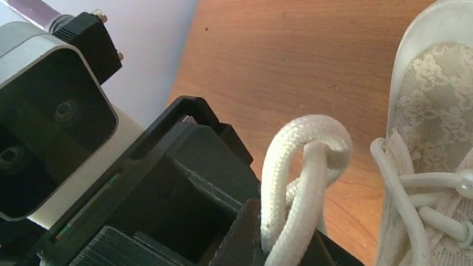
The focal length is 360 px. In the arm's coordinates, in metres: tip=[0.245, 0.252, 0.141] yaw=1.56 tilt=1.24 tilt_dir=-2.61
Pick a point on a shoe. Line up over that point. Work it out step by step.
Shoe: pixel (466, 157)
Going straight down, the gripper lands at: (429, 234)
Gap right in the image ≈ 0.016 m
Gap up in the image ≈ 0.026 m
Image right, in the arm's axes = (cos(yaw), sin(yaw)) = (cos(1.56), sin(1.56)) = (0.011, 1.000)
Image up, in the arm's axes = (-sin(yaw), cos(yaw)) = (-1.000, 0.011)
Move = gap right × image right + gap up × image up = 0.016 × (0.011, 1.000) + 0.026 × (-1.000, 0.011) = (-0.026, 0.016) m
Target = tip + move = (0.245, 0.252) + (-0.026, 0.016) = (0.219, 0.268) m
Distance to move = √((-0.026)² + 0.016²) = 0.031 m
Already lined up (within 0.02 m)? 0.031 ≥ 0.02, so no
